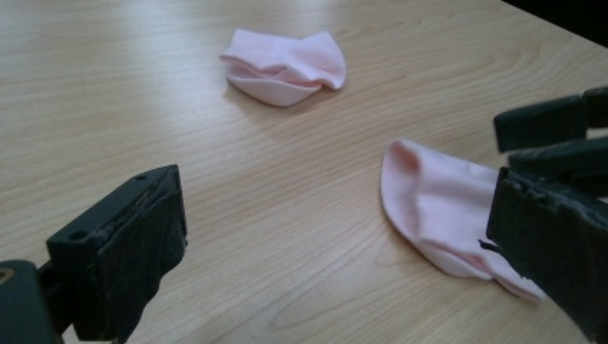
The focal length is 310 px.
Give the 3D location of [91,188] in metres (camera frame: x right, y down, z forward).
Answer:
(-0.111, 0.008, 0.161)

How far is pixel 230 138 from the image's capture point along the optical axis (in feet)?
0.66

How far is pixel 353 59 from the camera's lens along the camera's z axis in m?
0.29

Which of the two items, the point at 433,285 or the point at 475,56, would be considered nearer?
the point at 433,285

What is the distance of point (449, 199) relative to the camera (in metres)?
0.18

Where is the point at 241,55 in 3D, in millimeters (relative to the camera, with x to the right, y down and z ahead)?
(-47, -88, 232)

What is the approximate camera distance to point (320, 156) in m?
0.20

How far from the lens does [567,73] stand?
340mm

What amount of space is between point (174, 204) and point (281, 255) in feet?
0.26

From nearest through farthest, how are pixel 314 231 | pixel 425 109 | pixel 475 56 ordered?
1. pixel 314 231
2. pixel 425 109
3. pixel 475 56

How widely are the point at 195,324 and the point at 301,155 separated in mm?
111

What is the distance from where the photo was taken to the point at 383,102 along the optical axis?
0.826 ft

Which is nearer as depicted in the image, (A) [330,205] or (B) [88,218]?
(B) [88,218]

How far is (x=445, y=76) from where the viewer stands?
0.30 meters

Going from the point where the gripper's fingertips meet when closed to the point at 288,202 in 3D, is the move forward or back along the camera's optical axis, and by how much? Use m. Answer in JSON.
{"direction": "forward", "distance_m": 0.061}

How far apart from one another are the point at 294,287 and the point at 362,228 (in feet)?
0.16

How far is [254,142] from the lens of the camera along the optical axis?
0.659ft

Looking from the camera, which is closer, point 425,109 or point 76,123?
point 76,123

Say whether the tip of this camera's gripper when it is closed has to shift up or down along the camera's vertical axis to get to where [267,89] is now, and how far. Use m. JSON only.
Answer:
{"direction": "up", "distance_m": 0.061}

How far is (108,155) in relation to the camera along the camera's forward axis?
17.8cm

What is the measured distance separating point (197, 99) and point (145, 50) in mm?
81

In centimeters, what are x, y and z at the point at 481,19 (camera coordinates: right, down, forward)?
(24.1, -20.9, 42.1)

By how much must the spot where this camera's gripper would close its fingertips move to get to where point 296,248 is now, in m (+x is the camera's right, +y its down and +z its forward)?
(-0.014, 0.036, 0.043)

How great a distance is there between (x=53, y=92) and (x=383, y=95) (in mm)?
239

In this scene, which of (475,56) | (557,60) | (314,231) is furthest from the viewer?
(557,60)

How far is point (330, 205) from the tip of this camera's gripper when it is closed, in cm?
6.6

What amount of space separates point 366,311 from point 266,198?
0.08 meters
